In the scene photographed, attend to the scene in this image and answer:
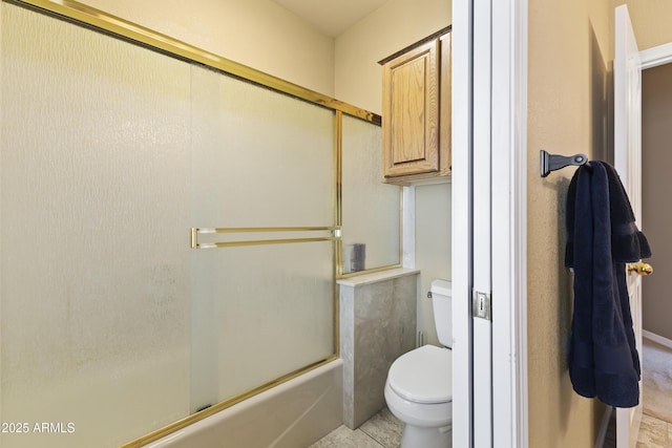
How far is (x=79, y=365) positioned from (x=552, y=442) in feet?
5.31

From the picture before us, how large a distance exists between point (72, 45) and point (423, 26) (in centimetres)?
185

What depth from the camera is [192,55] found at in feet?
4.52

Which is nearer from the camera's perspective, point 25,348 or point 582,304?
point 582,304

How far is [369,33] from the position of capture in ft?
7.30

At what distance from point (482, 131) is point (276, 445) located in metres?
1.71

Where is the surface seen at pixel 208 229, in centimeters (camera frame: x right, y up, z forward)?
(-61, -2, 145)

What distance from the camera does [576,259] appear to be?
82 cm

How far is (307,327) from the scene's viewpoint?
5.89 ft

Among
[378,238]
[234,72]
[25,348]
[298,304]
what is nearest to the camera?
[25,348]

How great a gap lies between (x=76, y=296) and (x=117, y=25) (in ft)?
3.50

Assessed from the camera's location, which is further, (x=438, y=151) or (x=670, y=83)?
(x=670, y=83)

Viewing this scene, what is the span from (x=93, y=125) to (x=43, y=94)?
164 mm

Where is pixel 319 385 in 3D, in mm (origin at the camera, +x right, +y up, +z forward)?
(-93, -927, 1746)

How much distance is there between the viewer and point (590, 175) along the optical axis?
835 millimetres

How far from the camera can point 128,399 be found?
4.21 ft

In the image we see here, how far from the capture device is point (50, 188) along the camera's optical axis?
1.12m

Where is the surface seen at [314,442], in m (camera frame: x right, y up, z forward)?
(-0.12, -1.21, 1.68)

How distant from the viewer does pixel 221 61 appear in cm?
146

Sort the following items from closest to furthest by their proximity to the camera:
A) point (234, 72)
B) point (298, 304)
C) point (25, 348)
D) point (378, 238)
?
1. point (25, 348)
2. point (234, 72)
3. point (298, 304)
4. point (378, 238)

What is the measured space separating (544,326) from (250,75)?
1.61 metres

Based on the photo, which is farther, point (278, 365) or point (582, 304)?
point (278, 365)

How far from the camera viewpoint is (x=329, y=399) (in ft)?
5.82
